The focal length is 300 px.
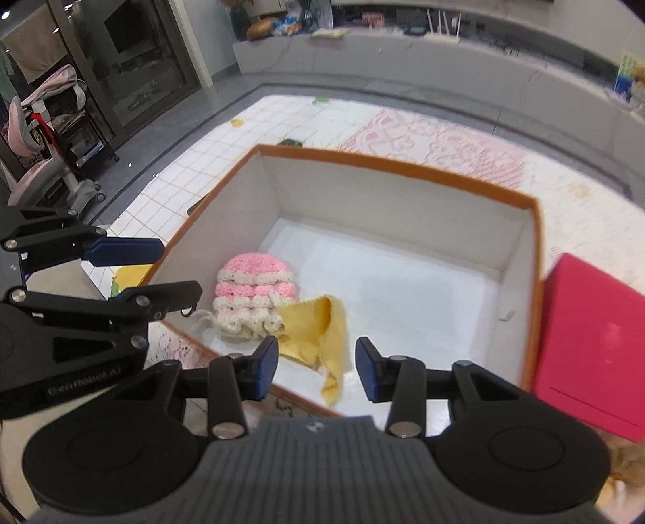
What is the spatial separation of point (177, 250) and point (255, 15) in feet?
8.04

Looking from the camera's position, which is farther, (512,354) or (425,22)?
(425,22)

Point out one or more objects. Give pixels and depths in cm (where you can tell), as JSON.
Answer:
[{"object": "yellow cloth", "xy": [325, 329]}, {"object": "red box", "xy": [593, 347]}, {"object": "pink patterned mat", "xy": [444, 149], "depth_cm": 43.3}]

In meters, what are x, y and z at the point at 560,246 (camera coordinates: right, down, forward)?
(0.311, -0.034, 0.298)

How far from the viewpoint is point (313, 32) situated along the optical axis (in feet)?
4.96

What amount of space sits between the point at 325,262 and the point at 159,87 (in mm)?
2505

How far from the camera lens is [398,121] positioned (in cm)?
49.8

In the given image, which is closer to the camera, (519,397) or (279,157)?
(519,397)

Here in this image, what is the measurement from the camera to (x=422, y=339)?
0.27 m

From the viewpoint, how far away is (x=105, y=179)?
5.016 feet

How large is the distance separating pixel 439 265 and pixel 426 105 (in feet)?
4.45

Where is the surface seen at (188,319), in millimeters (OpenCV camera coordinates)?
(-136, 48, 289)

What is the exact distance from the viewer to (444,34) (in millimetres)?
1179

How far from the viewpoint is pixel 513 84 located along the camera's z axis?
1.05 m

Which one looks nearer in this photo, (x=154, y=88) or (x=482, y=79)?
(x=482, y=79)

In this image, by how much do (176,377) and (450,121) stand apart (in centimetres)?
147.4

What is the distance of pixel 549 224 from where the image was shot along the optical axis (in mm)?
319

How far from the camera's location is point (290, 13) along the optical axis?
1.54 meters
